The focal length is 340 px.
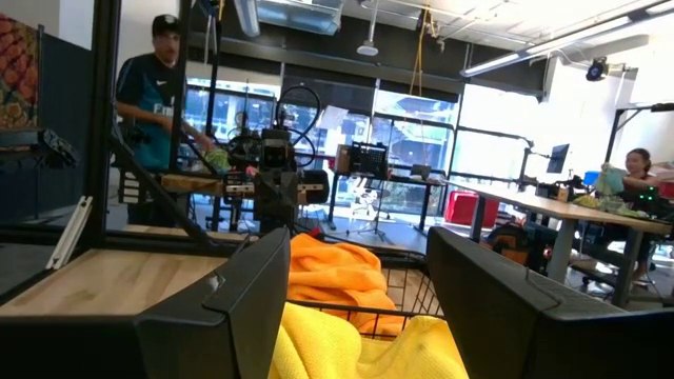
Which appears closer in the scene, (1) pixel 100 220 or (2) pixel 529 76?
(1) pixel 100 220

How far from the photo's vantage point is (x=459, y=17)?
437.1 centimetres

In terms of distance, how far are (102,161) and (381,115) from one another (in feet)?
14.645

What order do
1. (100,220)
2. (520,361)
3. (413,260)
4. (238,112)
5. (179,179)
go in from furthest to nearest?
(238,112)
(179,179)
(413,260)
(100,220)
(520,361)

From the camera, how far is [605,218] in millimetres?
2414

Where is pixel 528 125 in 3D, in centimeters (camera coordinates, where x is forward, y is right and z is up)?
(501.1, 282.7, 91.7)

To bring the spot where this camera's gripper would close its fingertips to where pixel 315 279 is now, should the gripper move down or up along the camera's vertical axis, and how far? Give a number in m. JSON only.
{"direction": "down", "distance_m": 0.084}

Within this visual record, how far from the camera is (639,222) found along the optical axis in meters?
2.537

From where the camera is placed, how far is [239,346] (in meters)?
0.064

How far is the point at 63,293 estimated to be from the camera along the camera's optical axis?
20.12 inches

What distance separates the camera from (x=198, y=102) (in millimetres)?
3902

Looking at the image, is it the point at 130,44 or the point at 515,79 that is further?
the point at 515,79

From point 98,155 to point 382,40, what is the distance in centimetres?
472.9

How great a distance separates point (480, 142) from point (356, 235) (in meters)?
2.422

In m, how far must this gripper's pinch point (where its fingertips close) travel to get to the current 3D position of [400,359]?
0.198

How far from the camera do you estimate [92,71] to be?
647 millimetres

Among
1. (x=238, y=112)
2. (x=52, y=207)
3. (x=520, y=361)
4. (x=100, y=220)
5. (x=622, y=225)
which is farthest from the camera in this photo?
(x=238, y=112)

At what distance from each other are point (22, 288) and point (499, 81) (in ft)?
18.069

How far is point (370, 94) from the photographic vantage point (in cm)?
484.6

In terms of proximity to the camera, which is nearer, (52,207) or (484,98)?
(52,207)

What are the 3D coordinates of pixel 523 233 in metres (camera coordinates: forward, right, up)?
(2.980, 1.643, -0.393)

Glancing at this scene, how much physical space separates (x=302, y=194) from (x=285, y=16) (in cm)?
436.9

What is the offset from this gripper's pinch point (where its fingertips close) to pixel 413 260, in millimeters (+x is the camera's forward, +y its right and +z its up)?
(730, 179, -158)

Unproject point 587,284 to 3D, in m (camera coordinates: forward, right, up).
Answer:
(3.033, 2.245, -0.863)

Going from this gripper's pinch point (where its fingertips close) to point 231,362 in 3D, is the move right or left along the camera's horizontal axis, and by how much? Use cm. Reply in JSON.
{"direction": "left", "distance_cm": 2.9}

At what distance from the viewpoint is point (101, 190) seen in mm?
676

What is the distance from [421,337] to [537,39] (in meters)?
5.451
